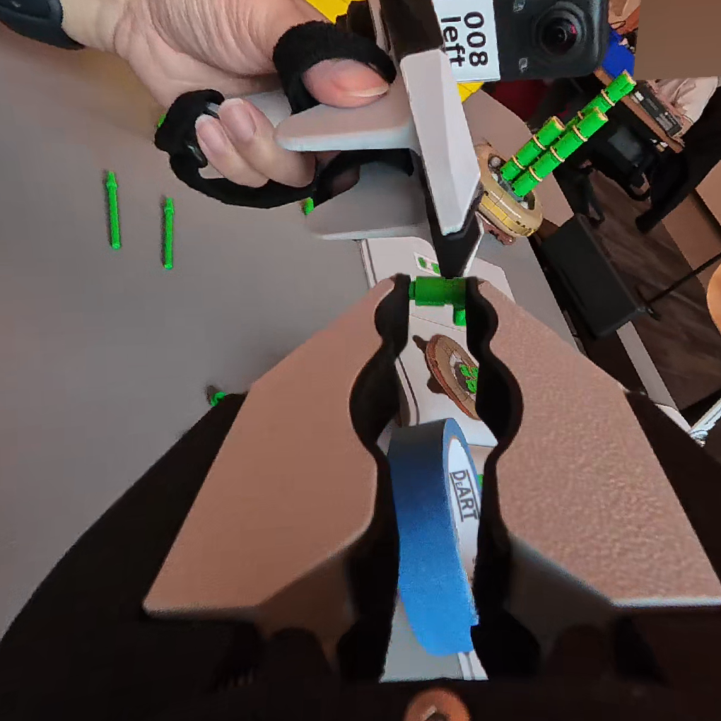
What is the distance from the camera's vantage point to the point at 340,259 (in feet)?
1.28

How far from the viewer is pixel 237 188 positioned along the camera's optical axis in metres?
0.25

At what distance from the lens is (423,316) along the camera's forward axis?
408 millimetres

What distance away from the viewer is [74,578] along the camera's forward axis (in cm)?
7.4

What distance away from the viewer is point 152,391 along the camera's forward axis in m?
0.26

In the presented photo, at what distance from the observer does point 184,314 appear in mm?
291

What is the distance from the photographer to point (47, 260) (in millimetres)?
265

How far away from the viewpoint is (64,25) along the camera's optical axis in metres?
0.24

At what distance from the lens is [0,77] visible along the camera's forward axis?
0.994ft

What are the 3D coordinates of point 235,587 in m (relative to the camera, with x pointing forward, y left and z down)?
(0.070, 0.013, 0.026)
